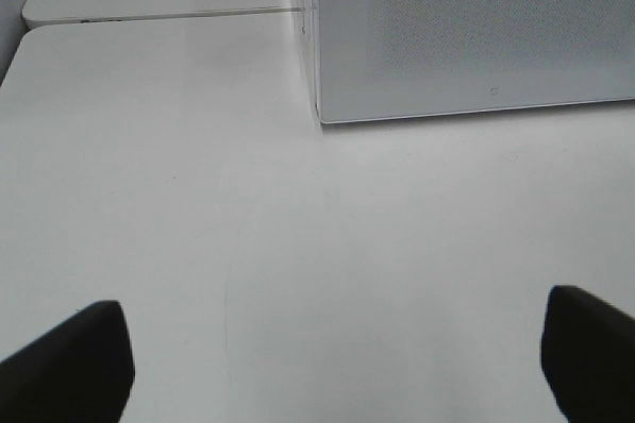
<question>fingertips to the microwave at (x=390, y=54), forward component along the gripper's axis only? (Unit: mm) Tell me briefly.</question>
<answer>393 mm more.</answer>
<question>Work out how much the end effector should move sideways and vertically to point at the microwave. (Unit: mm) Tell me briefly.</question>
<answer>Shift 53 mm right and 46 mm up.</answer>
